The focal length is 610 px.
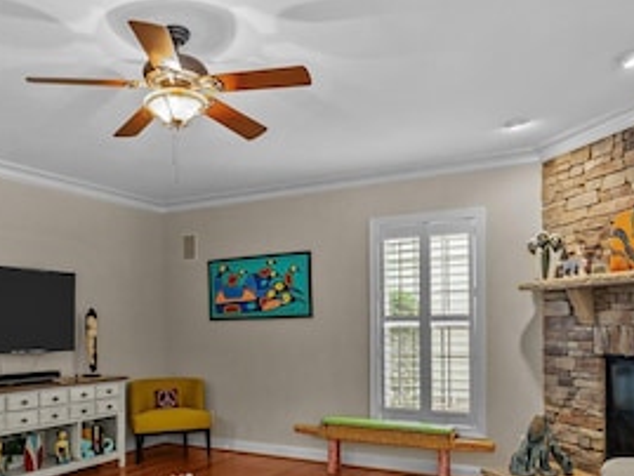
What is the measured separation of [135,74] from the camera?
3.16 m

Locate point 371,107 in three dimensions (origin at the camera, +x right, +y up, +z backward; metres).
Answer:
(0.30, 0.73, -3.71)

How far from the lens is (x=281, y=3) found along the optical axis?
253 cm

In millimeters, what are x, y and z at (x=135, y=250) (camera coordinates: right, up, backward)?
(-1781, -161, -5839)

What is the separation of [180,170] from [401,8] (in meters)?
2.81

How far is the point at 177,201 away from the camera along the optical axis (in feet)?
19.7

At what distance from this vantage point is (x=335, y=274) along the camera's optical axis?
210 inches

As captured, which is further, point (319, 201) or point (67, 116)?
point (319, 201)

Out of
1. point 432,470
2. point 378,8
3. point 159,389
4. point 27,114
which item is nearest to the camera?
point 378,8

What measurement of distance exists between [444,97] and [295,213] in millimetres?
2250

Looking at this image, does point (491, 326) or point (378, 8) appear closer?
point (378, 8)

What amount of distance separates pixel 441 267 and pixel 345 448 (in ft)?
5.80

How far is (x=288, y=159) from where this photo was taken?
15.5ft

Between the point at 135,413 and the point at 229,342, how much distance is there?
3.61 feet

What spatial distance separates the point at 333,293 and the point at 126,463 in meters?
2.37

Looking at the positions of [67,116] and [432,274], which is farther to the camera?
[432,274]

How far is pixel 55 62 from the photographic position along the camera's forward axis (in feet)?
9.82

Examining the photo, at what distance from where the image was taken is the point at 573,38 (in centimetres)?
294

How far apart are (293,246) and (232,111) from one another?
2.83 m

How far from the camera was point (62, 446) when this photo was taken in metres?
4.53

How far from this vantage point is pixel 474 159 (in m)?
4.82

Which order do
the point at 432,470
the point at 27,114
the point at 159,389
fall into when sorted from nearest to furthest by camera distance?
the point at 27,114 → the point at 432,470 → the point at 159,389

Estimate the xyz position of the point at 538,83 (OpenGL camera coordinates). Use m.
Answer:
(1.16, 0.78, -3.44)
